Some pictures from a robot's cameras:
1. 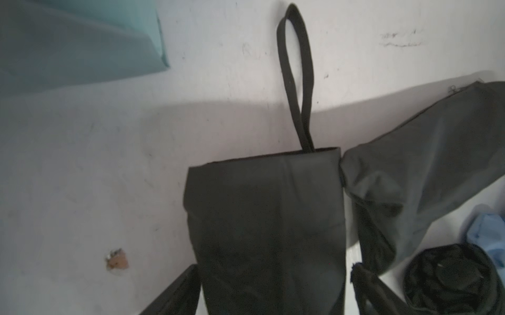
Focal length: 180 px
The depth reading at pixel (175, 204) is 9.3cm.
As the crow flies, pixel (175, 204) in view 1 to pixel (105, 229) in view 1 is 3.3cm.
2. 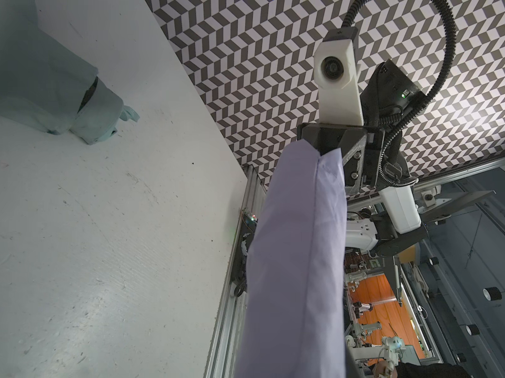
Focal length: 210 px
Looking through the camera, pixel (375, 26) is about 48.0cm away.
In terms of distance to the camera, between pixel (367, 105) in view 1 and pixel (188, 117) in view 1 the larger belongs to pixel (367, 105) in view 1.
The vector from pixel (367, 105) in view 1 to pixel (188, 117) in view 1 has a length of 11.0cm.
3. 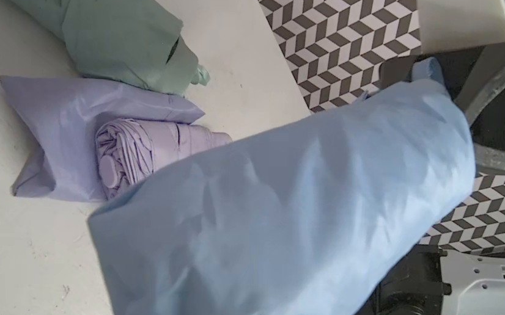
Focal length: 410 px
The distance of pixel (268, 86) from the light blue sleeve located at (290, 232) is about 49.3cm.
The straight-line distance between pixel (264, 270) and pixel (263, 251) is 0.5cm.
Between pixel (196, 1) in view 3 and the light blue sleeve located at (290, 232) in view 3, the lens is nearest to the light blue sleeve located at (290, 232) in view 3.
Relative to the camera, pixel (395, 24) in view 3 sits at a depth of 67.1cm.
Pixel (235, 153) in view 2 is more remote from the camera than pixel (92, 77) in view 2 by 49.5cm.
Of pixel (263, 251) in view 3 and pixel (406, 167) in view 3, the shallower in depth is pixel (263, 251) in view 3.
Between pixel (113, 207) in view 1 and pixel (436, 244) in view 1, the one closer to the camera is pixel (113, 207) in view 1.
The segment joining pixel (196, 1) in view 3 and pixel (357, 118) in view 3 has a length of 38.1cm.
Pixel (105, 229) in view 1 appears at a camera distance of 8.6cm.
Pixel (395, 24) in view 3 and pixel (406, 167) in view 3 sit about 59.0cm from each other.
